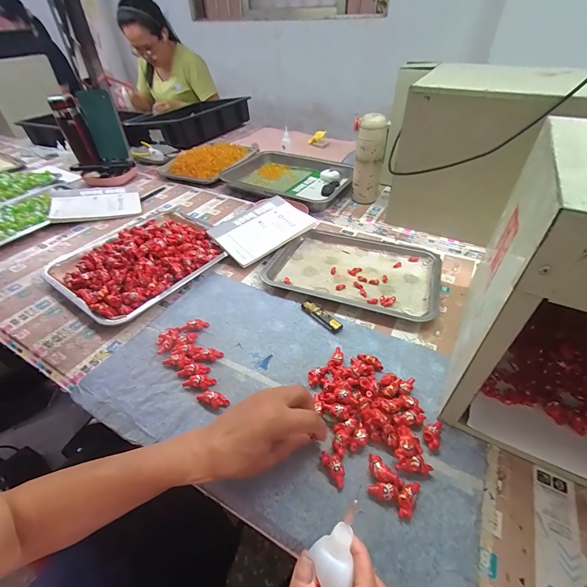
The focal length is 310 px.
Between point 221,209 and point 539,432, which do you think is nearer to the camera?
point 539,432

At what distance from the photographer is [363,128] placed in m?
0.707

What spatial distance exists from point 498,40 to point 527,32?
0.503ft

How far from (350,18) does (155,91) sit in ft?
3.970

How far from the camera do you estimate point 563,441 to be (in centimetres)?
35.3

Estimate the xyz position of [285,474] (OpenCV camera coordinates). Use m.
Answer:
(-0.009, 0.200, 0.342)

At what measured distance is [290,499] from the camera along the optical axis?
32.3 centimetres

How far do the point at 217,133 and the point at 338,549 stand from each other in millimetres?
1383

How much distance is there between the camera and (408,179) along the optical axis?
66.0cm

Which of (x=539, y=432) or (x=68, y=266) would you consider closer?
(x=539, y=432)

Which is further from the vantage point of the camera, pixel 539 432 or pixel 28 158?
pixel 28 158

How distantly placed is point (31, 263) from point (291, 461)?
66.8 cm

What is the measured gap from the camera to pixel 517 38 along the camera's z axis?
1.610m

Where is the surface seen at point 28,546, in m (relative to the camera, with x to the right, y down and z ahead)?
(-0.255, 0.244, 0.299)

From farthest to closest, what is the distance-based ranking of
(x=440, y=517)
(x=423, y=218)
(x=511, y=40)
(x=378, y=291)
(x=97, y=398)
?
(x=511, y=40)
(x=423, y=218)
(x=378, y=291)
(x=97, y=398)
(x=440, y=517)

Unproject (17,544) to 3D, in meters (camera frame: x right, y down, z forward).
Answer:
(-0.259, 0.236, 0.292)

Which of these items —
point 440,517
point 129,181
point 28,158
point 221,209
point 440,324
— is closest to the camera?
point 440,517

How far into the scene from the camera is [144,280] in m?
0.546

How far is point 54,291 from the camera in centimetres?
56.8

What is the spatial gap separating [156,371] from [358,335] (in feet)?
1.002

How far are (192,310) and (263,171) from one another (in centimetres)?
62.4

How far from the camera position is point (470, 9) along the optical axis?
1.567 m

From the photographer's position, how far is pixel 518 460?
0.349 m
